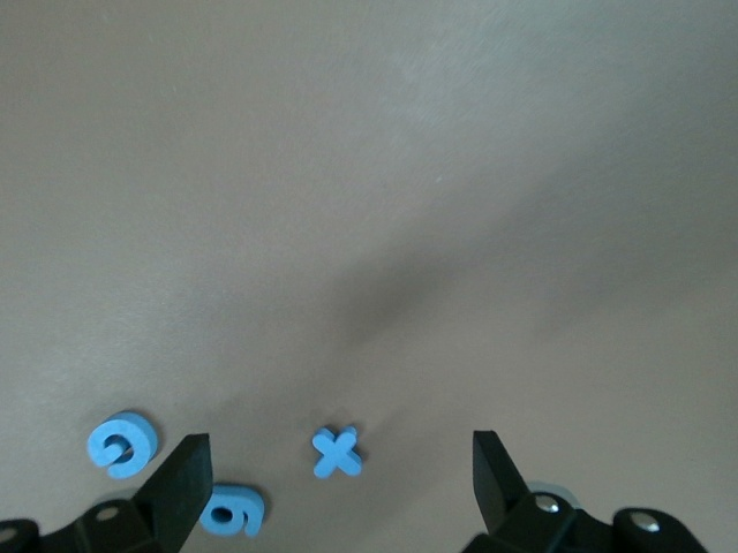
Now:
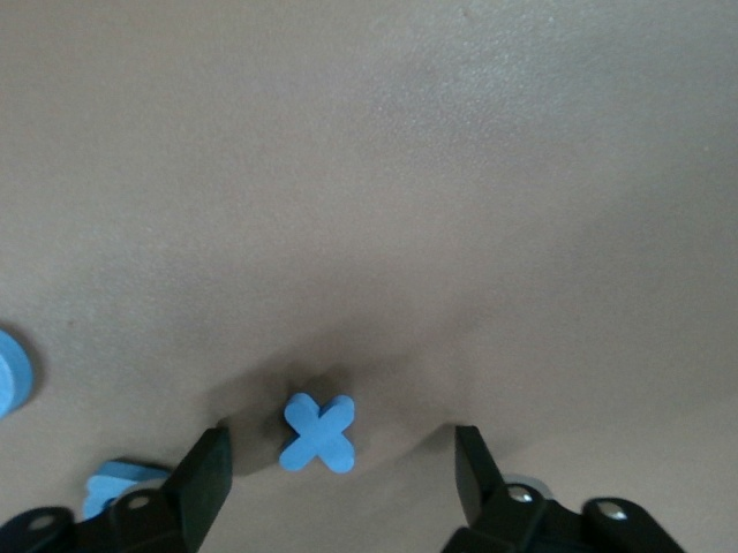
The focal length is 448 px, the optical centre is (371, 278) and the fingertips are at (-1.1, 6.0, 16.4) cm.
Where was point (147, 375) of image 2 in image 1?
[226, 429]
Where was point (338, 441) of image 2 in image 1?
[349, 455]
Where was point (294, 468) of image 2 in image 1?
[324, 476]
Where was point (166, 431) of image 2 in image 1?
[242, 463]
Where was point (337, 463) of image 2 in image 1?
[351, 469]
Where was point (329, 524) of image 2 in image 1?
[352, 510]
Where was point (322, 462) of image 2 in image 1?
[341, 470]
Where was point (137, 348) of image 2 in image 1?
[217, 414]
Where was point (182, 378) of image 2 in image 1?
[248, 429]
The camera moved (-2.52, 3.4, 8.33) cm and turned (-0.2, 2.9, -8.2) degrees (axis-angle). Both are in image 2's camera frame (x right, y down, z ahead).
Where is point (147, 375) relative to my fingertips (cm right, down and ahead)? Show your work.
Match in image 1: (226, 429)
Lens distortion: small
With the camera's turn undone = (226, 429) rotated by (0.2, -2.9, 8.2) degrees = (180, 406)
Shift in x = 180 - 147 = 33 px
Pixels from centre = 180 - 371 = -191 px
Depth = (focal length × move right - pixels from centre × move ahead) / shift = (448 × (-2.52) - (-191) × 8.33) / 33 = (-1128.96 - (-1591.03)) / 33 = 462.07 / 33 = 14.0 cm
Right of the camera = (x - centre x) × depth / focal length = (147 - 371) × 14.0 / 448 = -7.0 cm
Down from the camera = (y - centre y) × depth / focal length = (375 - 278) × 14.0 / 448 = 3.0 cm
From the fingertips = (right, down, depth) - fingertips = (-7.0, 3.0, 14.0) - (-1.1, 6.0, 16.4) = (-5.9, -3.0, -2.4) cm
Is that point where the fingertips would close? no
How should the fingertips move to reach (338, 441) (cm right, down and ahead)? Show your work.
Match in image 1: (349, 455)
Lens distortion: small
With the camera's turn undone = (349, 455) rotated by (0.2, -2.9, 8.2) degrees = (301, 448)
Shift in x = 301 - 338 = -37 px
Pixels from centre = 301 - 371 = -70 px
Depth = (focal length × move right - pixels from centre × move ahead) / shift = (448 × (-2.52) - (-70) × 8.33) / (-37) = (-1128.96 - (-583.1)) / (-37) = -545.86 / (-37) = 14.8 cm
Right of the camera = (x - centre x) × depth / focal length = (338 - 371) × 14.8 / 448 = -1.1 cm
Down from the camera = (y - centre y) × depth / focal length = (441 - 278) × 14.8 / 448 = 5.4 cm
From the fingertips = (right, down, depth) - fingertips = (-1.1, 5.4, 14.8) - (-1.1, 6.0, 16.4) = (0.0, -0.6, -1.6) cm
Is that point where the fingertips would close? yes
